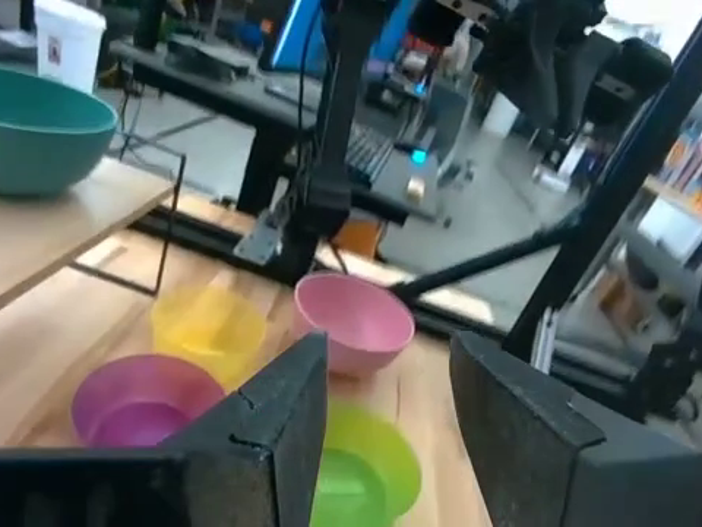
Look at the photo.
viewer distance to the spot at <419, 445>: 0.507 metres
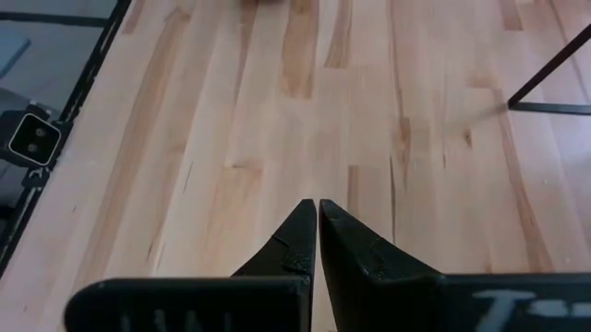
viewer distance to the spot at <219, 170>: 0.318 metres
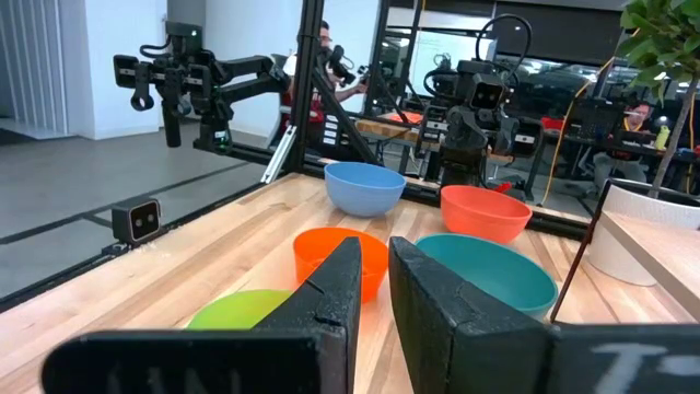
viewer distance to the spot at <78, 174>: 2.750 metres
